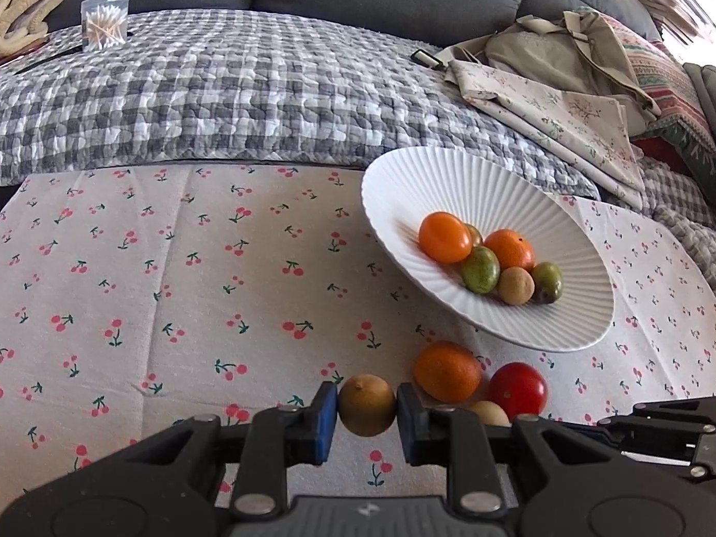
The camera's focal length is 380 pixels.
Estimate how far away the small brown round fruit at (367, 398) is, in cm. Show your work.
Actual size ≈ 2.4 cm
Edge pixels: (367, 374), (367, 437)
Size in pixels = 437 - 374 = 63 px
Distance = focal length · actual size / size in pixels = 380 · 2.4 / 63 = 14.5 cm
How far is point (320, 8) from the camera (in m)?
0.608
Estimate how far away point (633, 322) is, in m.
0.310
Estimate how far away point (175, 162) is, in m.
0.301
